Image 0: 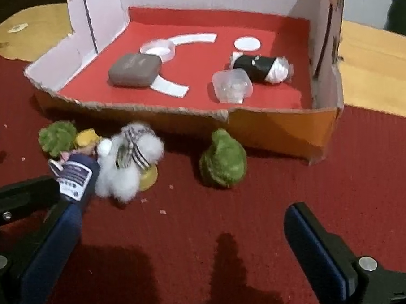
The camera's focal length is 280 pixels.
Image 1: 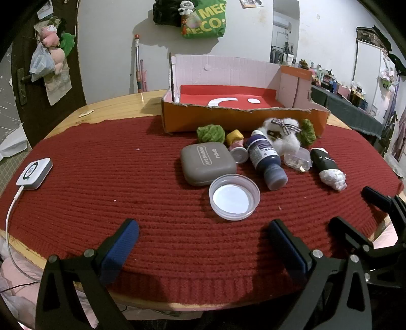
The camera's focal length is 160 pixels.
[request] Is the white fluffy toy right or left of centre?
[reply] right
